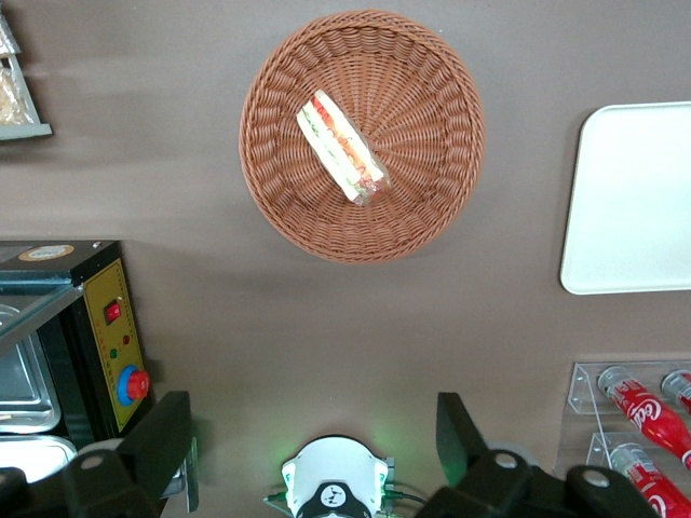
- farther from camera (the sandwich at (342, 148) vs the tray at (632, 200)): The tray.
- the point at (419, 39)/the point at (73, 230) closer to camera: The point at (419, 39).
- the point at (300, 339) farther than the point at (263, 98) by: 174 millimetres.
